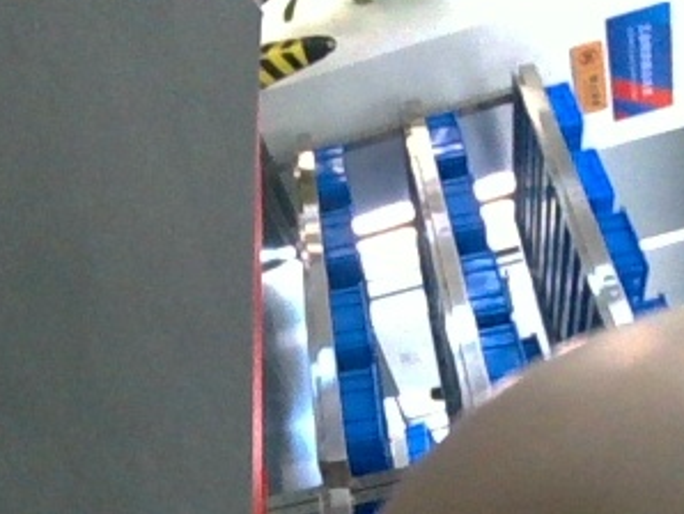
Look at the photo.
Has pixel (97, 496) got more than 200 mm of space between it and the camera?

yes

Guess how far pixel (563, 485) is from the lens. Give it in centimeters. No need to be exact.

7

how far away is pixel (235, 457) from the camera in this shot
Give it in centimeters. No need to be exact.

65

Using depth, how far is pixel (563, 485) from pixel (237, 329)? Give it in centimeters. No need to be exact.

70

